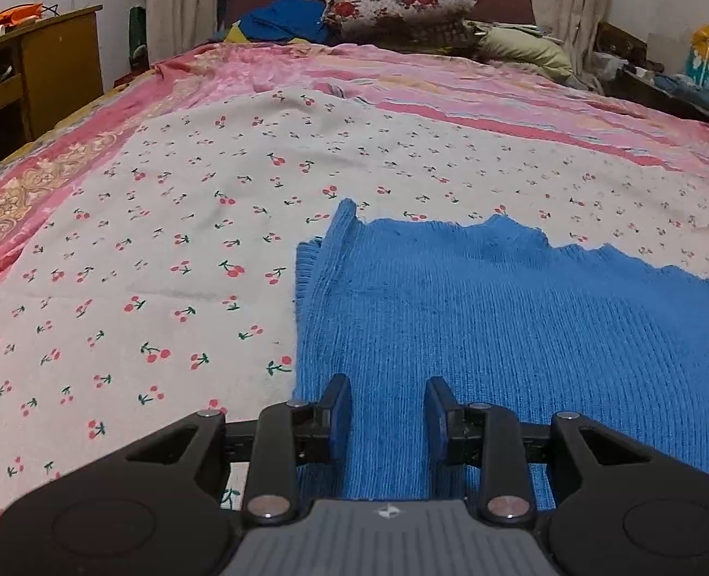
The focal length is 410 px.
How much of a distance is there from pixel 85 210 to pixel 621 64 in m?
2.16

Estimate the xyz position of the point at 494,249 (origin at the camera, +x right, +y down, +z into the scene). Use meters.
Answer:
(0.098, -0.027, 0.274)

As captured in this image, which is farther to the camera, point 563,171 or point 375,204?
point 563,171

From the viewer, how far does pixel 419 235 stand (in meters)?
0.28

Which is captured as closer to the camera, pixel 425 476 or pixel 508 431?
pixel 508 431

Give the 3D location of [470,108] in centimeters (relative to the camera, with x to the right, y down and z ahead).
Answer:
(18.6, -29.5, 60.3)

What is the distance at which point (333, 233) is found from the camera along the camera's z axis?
0.24 meters

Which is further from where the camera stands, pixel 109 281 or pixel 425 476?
pixel 109 281

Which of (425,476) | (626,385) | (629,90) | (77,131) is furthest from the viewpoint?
(629,90)

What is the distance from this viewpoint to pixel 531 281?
0.788 ft

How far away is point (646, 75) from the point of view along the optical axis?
1.32 meters

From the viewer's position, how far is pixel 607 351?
0.19m

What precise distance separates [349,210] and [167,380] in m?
0.15

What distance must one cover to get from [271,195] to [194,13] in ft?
6.68

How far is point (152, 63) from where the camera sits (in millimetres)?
1722

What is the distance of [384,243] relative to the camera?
0.26 m

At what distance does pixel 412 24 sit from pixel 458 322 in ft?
5.24

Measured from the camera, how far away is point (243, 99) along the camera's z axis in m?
0.47

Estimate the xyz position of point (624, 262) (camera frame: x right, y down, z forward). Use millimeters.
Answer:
(223, -22, 285)

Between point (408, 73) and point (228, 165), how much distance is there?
21.95 inches

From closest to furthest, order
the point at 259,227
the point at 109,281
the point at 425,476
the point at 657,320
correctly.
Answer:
1. the point at 425,476
2. the point at 657,320
3. the point at 109,281
4. the point at 259,227

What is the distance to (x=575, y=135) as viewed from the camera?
572 mm

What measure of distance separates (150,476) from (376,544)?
4.3 cm
